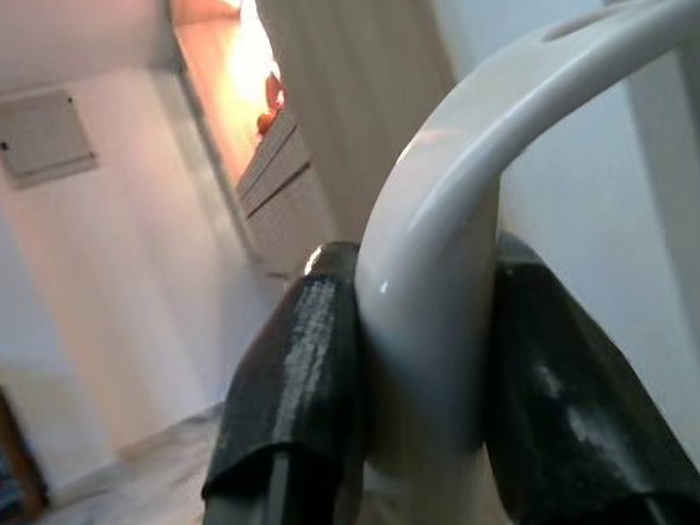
nearest to cam (the surface at column 457, row 273|the surface at column 613, row 177)	the surface at column 457, row 273
straight-line distance the surface at column 607, row 161 to the surface at column 457, row 273	40 in
the surface at column 392, row 380-the surface at column 607, row 161 closer to camera	the surface at column 392, row 380
spatial distance the surface at column 392, row 380 to the surface at column 613, row 177	40 in
camera-to-surface at column 341, row 294 distance	3 in
range to the surface at column 654, row 257	35 in
